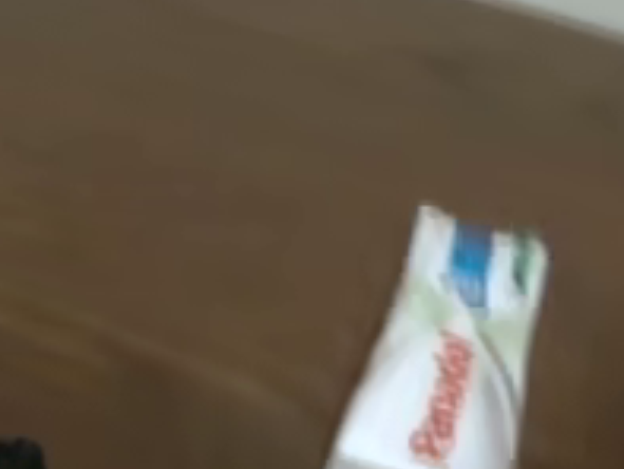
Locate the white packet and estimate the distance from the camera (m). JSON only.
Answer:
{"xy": [438, 385], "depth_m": 0.310}

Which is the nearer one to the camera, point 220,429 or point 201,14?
point 220,429

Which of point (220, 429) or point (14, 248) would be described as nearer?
point (220, 429)

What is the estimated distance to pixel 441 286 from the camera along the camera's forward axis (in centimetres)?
34.3

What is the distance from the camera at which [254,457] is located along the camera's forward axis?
32.1 cm

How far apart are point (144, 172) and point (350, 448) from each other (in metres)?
0.170

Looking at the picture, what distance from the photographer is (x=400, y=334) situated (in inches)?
12.76

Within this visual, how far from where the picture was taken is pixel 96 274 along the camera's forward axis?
37.1cm

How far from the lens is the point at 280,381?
13.61 inches

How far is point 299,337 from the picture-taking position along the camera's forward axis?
36.2 centimetres

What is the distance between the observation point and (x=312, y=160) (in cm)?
44.6

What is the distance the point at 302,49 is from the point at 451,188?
0.402 feet

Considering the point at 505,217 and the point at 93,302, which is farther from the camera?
the point at 505,217

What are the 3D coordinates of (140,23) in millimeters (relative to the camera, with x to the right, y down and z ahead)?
(-80, -102, 511)

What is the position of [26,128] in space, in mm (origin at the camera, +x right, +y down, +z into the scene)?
(-109, -43, 429)

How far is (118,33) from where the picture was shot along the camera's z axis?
0.499m

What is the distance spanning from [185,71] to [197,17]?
52mm

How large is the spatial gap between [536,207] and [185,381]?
0.182m
